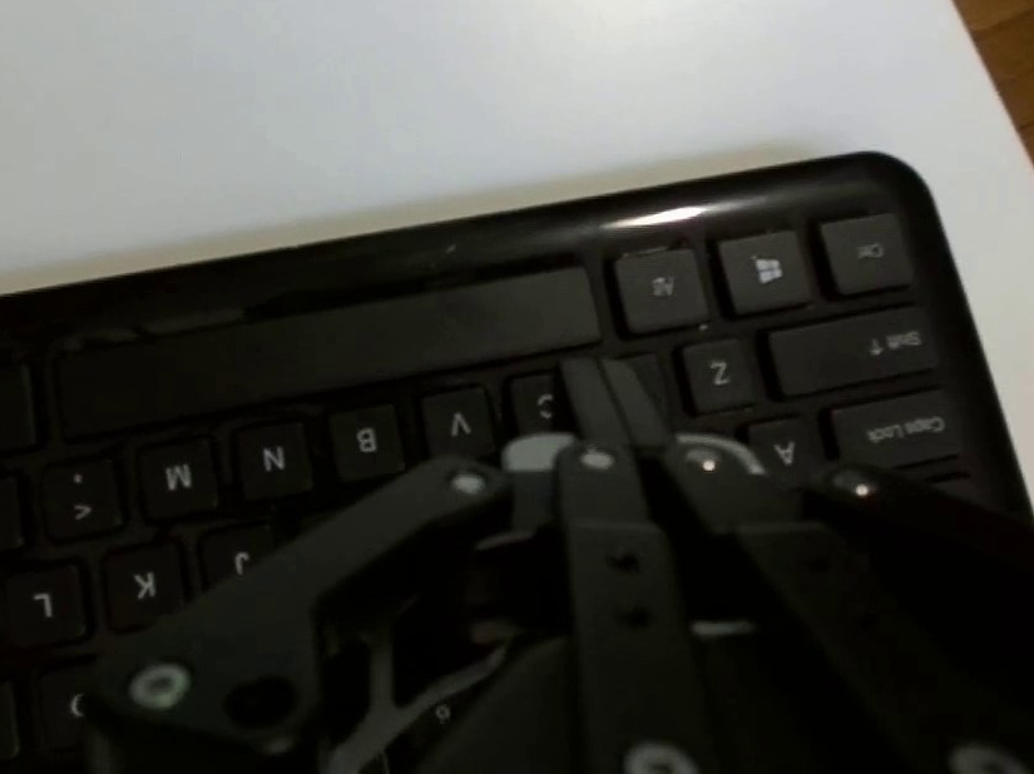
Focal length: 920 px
[request] What's the depth of the space bar in this frame, in millimeters?
[reply] 189
[request] Quick check: the space bar wider than 40 millimeters?
[reply] no
[request] Length of the space bar, in millimeters?
[reply] 110
